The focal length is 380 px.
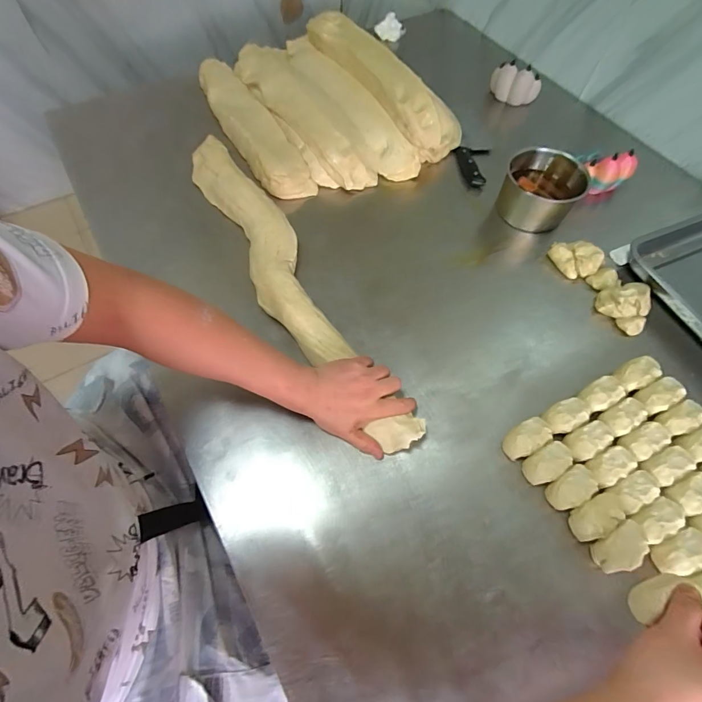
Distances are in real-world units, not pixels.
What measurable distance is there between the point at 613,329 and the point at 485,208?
384 millimetres

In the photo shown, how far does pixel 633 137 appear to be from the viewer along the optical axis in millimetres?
1053

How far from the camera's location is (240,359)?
47.7 cm

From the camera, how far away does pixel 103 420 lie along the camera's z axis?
56.0 cm

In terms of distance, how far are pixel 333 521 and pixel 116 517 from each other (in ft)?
0.835

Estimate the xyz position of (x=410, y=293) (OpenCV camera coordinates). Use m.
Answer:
(0.112, -0.109, 0.721)

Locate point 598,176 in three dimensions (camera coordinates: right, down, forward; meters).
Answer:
(0.554, -0.391, 0.861)

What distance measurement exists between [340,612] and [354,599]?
0.072 feet

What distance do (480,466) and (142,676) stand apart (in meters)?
0.473

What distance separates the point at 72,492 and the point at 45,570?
0.061m

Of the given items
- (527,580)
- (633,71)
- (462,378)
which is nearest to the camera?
(527,580)

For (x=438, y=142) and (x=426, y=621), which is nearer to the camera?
(x=426, y=621)

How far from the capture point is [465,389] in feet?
2.025

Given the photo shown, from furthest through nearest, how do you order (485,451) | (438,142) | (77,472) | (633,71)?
(633,71) > (438,142) > (485,451) > (77,472)

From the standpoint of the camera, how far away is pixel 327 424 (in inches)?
21.25

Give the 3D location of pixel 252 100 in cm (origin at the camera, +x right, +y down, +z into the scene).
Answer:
(-24.0, -61.4, 93.8)

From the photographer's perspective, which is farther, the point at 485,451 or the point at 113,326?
the point at 485,451

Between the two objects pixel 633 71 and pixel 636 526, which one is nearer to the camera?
pixel 636 526

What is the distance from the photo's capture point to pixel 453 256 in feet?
2.532

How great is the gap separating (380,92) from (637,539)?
1.020 metres

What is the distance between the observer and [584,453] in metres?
0.545

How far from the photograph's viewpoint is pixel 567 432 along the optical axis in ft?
1.843

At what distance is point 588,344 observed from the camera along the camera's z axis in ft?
2.237
